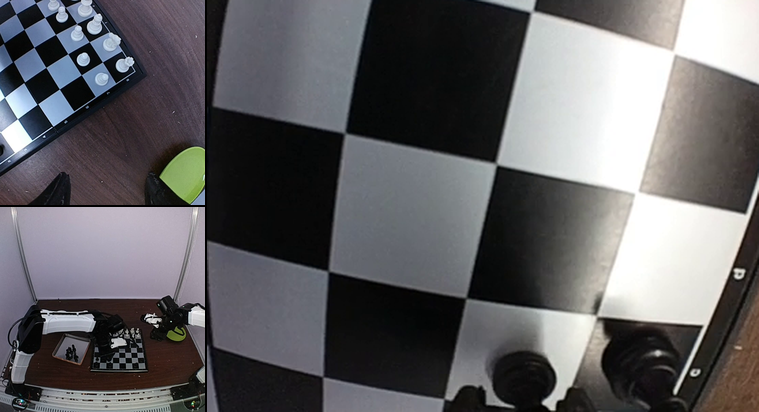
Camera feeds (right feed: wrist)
(1) how should the end effector move to reach the black pawn at (525, 373), relative to itself
Reply in plain English.
Solution: In the tool frame, the black pawn at (525, 373) is offset from the fingertips by 0 centimetres to the right, 0 centimetres up and 1 centimetre forward.
